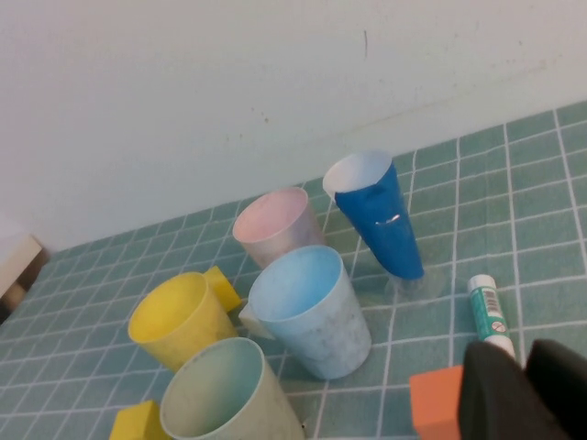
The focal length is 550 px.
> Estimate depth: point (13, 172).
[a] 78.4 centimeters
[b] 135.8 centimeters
[a] 78.4 centimeters
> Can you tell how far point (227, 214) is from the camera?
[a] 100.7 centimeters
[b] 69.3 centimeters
[b] 69.3 centimeters
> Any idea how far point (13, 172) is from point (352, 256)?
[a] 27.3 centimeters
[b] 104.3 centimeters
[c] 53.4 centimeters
[c] 53.4 centimeters
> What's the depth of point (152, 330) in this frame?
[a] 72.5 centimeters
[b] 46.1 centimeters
[b] 46.1 centimeters
